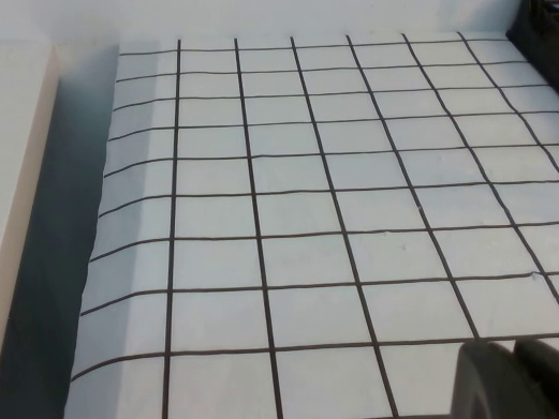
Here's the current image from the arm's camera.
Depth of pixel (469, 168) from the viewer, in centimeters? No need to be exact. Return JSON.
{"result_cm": 45}
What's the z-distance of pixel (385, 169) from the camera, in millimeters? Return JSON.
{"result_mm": 443}
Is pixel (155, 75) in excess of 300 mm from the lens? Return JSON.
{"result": true}
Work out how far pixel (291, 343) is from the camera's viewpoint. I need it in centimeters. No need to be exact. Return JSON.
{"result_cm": 32}
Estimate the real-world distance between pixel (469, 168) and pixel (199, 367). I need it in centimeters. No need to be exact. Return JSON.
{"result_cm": 24}
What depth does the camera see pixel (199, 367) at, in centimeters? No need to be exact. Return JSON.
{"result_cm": 31}
